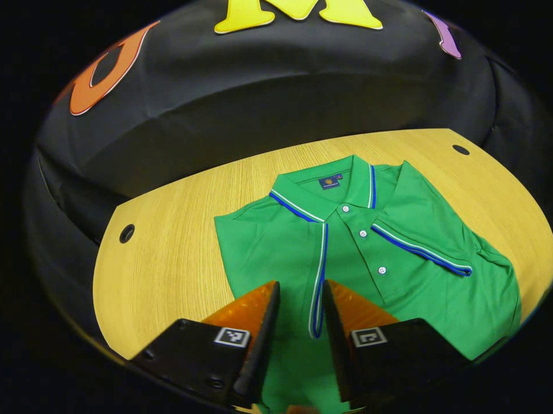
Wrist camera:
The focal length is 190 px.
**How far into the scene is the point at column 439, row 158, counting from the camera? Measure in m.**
Close to 0.262 metres.

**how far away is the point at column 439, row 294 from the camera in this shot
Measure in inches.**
Depth: 4.4 inches.

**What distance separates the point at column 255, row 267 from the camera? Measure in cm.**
19.8 centimetres from the camera.

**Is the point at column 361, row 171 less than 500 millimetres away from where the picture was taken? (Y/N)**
Y

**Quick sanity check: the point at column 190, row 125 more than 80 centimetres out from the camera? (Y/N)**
N

